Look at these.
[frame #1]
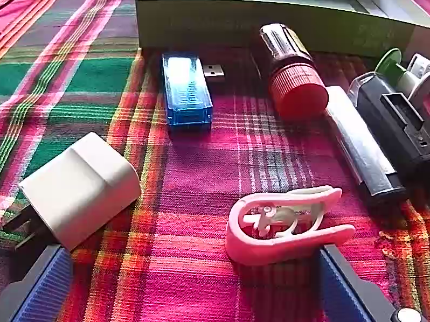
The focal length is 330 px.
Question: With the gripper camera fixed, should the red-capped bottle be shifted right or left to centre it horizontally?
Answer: Left.

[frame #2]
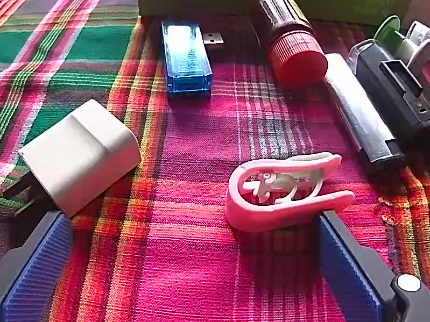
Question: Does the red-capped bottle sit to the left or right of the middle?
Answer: Right.

